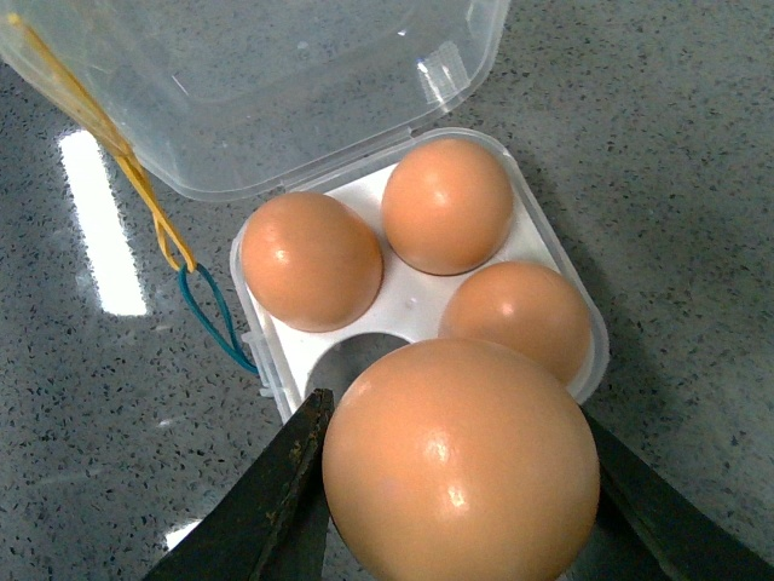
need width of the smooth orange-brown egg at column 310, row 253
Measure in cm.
4.3

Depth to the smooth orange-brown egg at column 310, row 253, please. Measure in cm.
13.3

